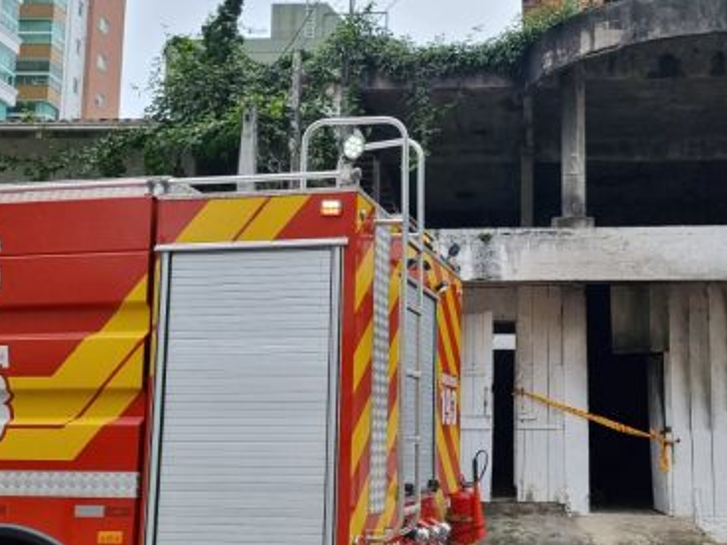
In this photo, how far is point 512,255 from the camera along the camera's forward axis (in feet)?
40.4

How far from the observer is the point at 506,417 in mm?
13815

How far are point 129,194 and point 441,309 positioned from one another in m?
2.07

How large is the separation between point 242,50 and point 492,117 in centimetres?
413

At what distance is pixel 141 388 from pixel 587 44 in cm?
958

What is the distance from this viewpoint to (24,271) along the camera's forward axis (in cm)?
514

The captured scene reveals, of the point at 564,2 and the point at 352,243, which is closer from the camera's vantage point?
the point at 352,243

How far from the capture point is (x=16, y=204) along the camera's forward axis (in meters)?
5.27

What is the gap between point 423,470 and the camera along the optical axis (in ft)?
18.2

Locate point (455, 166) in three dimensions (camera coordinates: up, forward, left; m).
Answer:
(1.98, 17.91, -1.73)

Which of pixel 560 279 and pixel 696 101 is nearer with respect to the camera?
pixel 560 279

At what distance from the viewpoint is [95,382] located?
16.1 feet

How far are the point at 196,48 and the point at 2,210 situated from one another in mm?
10796

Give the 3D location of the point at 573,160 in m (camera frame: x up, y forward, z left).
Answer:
(1.56, 13.16, -2.94)

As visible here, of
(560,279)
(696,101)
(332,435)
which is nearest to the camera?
(332,435)

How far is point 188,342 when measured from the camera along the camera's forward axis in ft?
15.9

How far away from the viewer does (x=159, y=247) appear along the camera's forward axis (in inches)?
196

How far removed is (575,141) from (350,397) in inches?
376

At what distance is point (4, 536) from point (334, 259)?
2.13 m

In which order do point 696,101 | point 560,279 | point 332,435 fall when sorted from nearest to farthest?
point 332,435 → point 560,279 → point 696,101

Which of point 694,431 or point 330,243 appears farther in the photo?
point 694,431

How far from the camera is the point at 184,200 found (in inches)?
196

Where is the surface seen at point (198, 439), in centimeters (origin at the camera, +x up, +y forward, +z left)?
(-81, 473, 80)
